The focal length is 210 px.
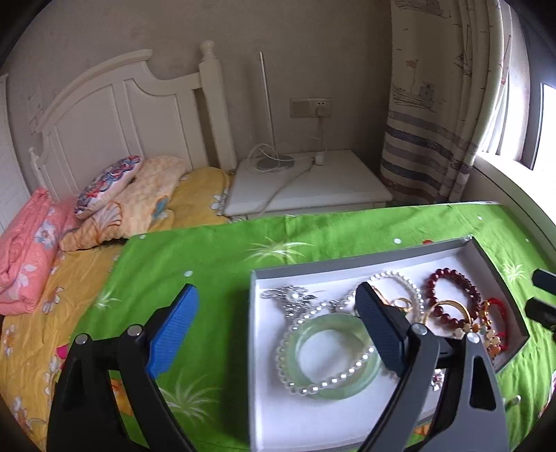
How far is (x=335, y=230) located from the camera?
0.277 m

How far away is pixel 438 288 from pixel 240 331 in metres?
0.219

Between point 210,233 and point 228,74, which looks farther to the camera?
point 228,74

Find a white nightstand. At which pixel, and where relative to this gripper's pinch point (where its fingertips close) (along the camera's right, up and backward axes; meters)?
[313, 188], offset (0.113, 0.162, -0.525)

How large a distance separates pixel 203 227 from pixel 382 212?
0.275 m

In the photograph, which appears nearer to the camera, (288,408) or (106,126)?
(288,408)

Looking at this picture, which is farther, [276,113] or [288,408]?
[276,113]

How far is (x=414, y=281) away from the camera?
0.652 feet

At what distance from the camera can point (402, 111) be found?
0.529 metres

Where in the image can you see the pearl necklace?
[327, 384]

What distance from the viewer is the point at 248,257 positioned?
25.7 centimetres

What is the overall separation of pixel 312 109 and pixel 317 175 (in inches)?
12.77

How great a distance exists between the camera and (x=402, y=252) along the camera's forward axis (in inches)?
8.05

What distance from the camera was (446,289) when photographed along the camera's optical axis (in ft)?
0.592

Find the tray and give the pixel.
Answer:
(382,259)

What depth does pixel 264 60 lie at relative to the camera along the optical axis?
0.654 meters

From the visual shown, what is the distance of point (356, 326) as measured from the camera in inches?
6.22

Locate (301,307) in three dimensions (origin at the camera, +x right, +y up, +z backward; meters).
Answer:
(0.022, -0.074, -0.191)

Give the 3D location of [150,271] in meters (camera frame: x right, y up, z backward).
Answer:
(-0.171, -0.058, -0.249)

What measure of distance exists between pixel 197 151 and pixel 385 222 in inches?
32.61

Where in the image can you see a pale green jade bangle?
[348, 391]
